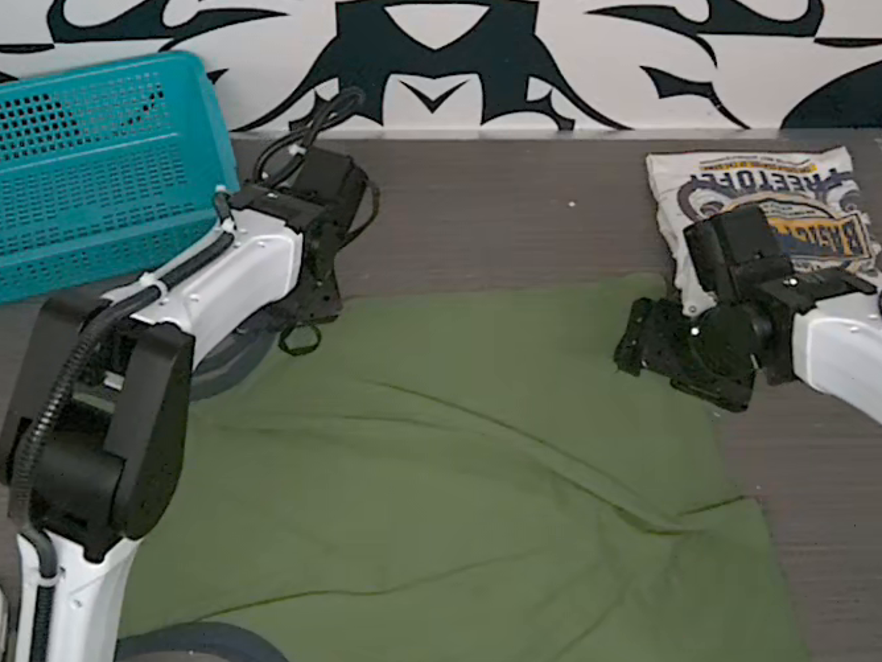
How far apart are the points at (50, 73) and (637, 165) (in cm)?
69.8
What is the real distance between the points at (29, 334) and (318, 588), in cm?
40.9
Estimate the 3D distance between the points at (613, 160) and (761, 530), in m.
0.52
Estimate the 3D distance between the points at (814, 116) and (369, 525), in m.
0.76
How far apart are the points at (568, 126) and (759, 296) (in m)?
0.62
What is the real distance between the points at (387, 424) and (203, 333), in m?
0.38
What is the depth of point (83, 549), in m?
0.57
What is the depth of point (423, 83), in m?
1.23
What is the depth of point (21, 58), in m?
1.18
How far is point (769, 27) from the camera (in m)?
1.17
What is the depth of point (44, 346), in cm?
57.8
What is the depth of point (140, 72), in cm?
118.0
